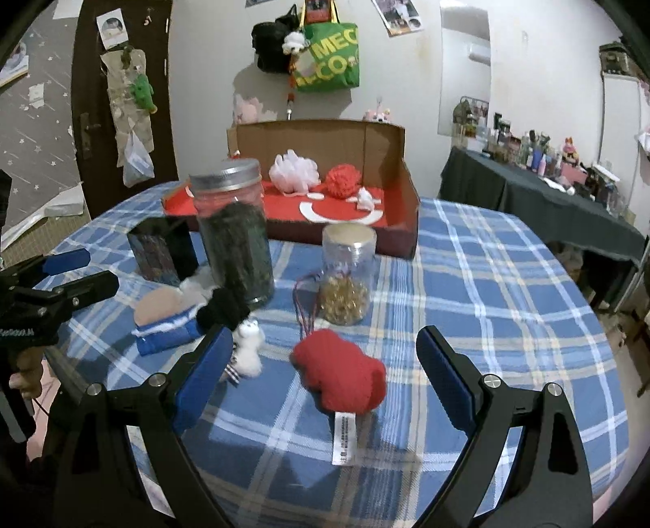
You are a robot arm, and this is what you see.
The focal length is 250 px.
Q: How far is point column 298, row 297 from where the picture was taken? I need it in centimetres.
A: 24 cm
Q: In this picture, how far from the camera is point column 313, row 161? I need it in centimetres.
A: 44 cm
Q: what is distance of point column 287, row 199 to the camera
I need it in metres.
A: 0.44 m
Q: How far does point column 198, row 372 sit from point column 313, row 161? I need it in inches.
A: 17 in
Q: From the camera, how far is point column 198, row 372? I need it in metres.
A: 0.07 m
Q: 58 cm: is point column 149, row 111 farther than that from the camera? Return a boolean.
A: True
